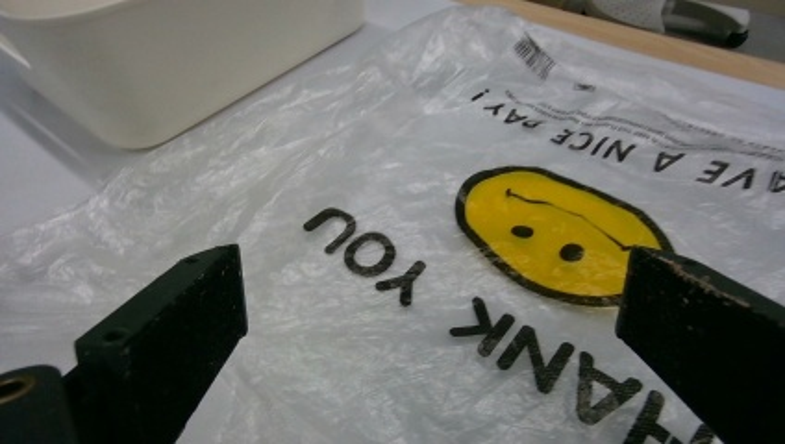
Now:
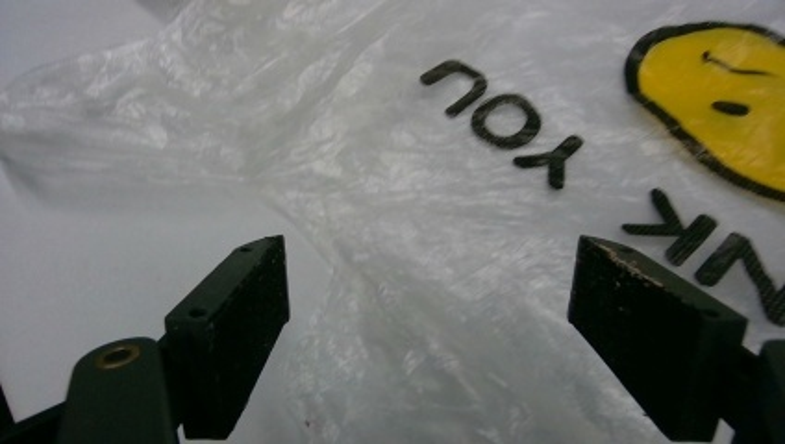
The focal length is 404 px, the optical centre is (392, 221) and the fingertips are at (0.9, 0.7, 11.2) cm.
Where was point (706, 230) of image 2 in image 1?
[506, 326]
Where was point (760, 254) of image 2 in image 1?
[539, 340]
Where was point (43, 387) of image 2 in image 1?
out of view
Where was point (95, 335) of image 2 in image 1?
out of view
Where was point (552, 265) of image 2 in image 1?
[400, 368]
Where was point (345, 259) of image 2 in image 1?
[244, 382]
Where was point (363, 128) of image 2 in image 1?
[259, 272]
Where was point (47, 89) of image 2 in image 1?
out of view
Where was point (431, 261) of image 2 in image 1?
[311, 375]
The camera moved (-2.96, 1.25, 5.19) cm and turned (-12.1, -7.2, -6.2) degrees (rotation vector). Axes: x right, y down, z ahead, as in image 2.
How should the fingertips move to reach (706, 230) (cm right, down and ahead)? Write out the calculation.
In image 1: (506, 326)
Lens distortion: small
Corrected for the turn = (506, 326) rotated by (12.1, 7.2, 6.2) degrees = (550, 255)
Parallax in x = 550 - 706 = -156 px
Pixels from centre = 550 - 392 = 158 px
Depth = (focal length * move right - pixels from centre * move ahead) / parallax = (404 * (-2.96) - 158 * 5.19) / (-156) = (-1195.84 - 820.02) / (-156) = -2015.86 / (-156) = 12.9 cm
Right of the camera: about 10.2 cm
Down from the camera: about 0.3 cm
Offset = (right, down, depth) - fingertips = (10.2, 0.3, 12.9) - (0.9, 0.7, 11.2) = (9.3, -0.4, 1.7) cm
Between the fingers? no
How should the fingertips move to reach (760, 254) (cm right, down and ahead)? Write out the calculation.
In image 1: (539, 340)
Lens distortion: small
Corrected for the turn = (539, 340) rotated by (12.1, 7.2, 6.2) degrees = (582, 273)
Parallax in x = 582 - 760 = -178 px
Pixels from centre = 582 - 392 = 190 px
Depth = (focal length * move right - pixels from centre * move ahead) / parallax = (404 * (-2.96) - 190 * 5.19) / (-178) = (-1195.84 - 986.1) / (-178) = -2181.94 / (-178) = 12.3 cm
Right of the camera = (x - centre x) * depth / focal length = (760 - 392) * 12.3 / 404 = 11.2 cm
Down from the camera = (y - centre y) * depth / focal length = (254 - 221) * 12.3 / 404 = 1.0 cm
Offset = (right, down, depth) - fingertips = (11.2, 1.0, 12.3) - (0.9, 0.7, 11.2) = (10.3, 0.3, 1.1) cm
Between the fingers? no
